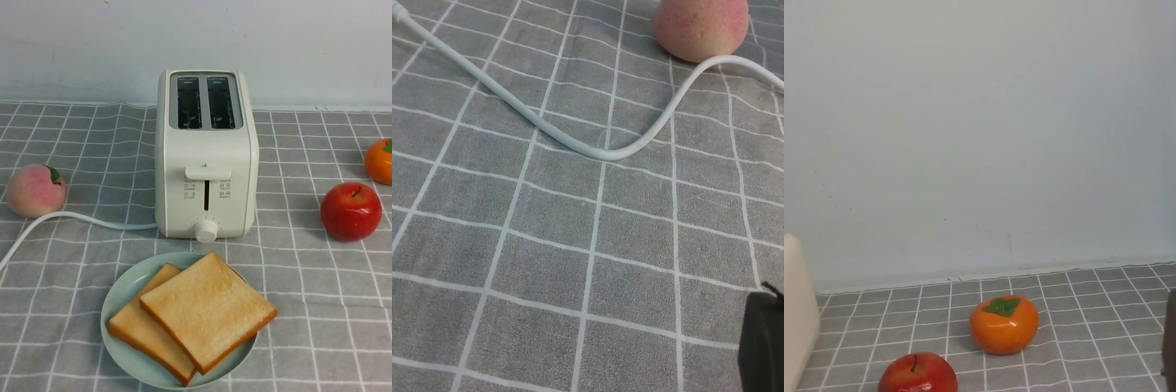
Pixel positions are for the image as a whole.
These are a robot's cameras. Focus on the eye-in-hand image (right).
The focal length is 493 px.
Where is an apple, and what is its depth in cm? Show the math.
Location: (918, 374)
Edge pixels: (884, 372), (953, 372)
Apparent size = 953 - 884 = 69 px
Actual size: about 6.9 cm
Distance = focal length * actual size / apparent size = 493 * 6.9 / 69 = 49.3 cm
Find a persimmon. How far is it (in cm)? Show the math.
Location: (1004, 324)
Edge pixels: (970, 325), (1038, 325)
Apparent size = 1038 - 970 = 68 px
Actual size: about 8.5 cm
Distance = focal length * actual size / apparent size = 493 * 8.5 / 68 = 61.6 cm
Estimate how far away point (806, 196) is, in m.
0.76
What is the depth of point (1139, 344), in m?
0.63
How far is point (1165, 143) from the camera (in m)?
0.77
